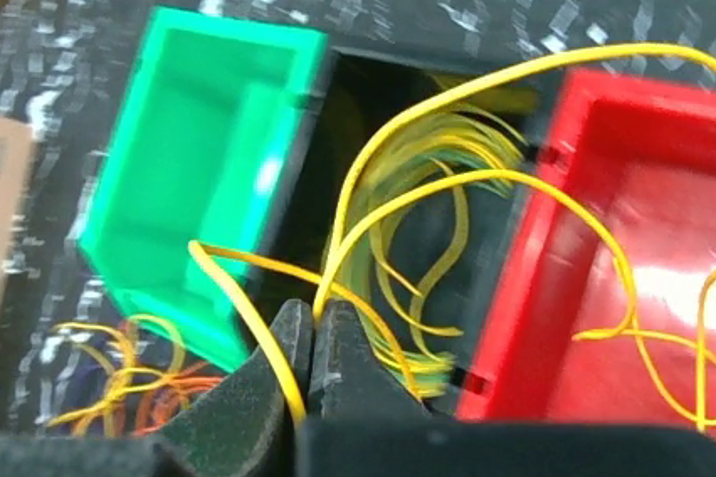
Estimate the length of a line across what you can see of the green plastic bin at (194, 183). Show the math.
Actual size: about 16.9 cm
Edge pixels: (158, 314), (238, 21)
Size in the image = sqrt((238 - 158)^2 + (314 - 21)^2) = 304 px
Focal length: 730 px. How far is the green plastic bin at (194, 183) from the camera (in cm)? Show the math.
Distance = focal length * actual size / size in the image = 730 * 16.9 / 304 = 40.6 cm
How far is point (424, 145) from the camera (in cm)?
36.3
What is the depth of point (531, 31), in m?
0.371
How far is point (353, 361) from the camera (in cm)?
10.4
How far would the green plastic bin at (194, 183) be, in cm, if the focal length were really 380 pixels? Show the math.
Distance = focal length * actual size / size in the image = 380 * 16.9 / 304 = 21.1 cm
